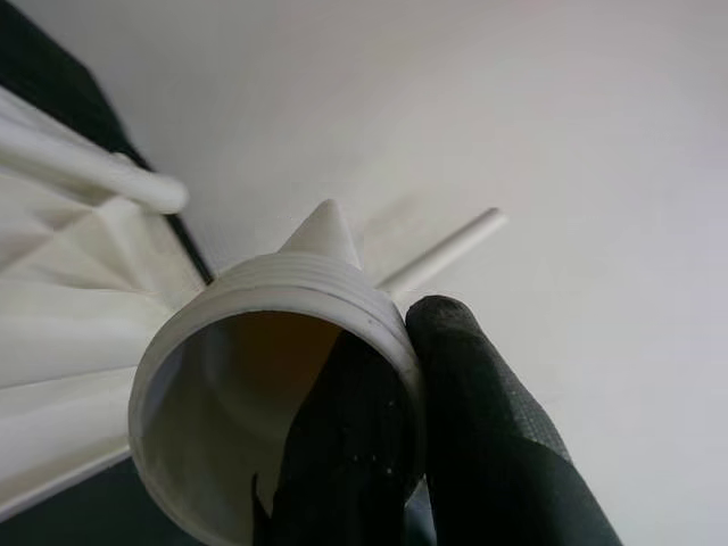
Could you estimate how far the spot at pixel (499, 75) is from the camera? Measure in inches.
Estimated at 30.9 in.

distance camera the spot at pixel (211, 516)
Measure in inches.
It's 3.0 in away.

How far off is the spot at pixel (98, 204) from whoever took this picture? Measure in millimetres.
Roughly 448 mm.

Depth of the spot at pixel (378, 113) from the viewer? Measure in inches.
The camera is 33.1 in from the spot at pixel (378, 113).

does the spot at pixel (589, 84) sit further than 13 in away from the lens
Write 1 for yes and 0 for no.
1

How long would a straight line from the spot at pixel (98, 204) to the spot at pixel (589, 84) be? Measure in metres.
Around 0.766 m, point to point.

